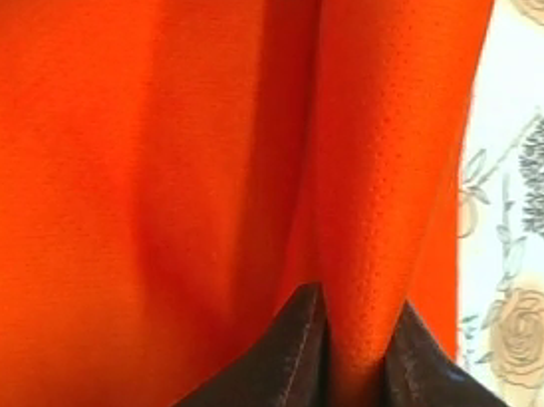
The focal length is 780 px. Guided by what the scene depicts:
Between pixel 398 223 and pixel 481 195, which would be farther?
pixel 481 195

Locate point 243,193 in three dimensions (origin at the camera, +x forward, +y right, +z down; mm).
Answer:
(160, -5, -2)

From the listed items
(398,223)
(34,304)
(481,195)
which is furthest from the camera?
(481,195)

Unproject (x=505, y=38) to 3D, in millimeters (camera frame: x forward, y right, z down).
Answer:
(201, 62, -43)

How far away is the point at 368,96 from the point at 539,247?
103 millimetres

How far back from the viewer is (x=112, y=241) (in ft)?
0.488

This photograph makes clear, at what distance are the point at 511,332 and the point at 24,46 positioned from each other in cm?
13.9

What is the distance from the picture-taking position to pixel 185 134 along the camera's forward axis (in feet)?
0.509

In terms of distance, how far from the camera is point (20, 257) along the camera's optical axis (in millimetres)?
142

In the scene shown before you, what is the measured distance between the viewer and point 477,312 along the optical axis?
19.8 centimetres

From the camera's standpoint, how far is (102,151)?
0.485 feet

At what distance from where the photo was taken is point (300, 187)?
6.36 inches

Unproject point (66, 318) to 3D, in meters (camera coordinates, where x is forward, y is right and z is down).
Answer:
(0.145, -0.037, 0.021)

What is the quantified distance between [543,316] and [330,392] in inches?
4.54

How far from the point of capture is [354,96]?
0.430ft

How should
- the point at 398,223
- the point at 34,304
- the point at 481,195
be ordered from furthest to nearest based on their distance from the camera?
the point at 481,195
the point at 34,304
the point at 398,223

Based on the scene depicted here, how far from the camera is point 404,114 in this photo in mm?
127

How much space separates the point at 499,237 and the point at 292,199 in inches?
2.70

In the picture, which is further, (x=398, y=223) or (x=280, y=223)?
(x=280, y=223)

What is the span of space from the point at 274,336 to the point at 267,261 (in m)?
0.045

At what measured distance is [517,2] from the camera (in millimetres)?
203
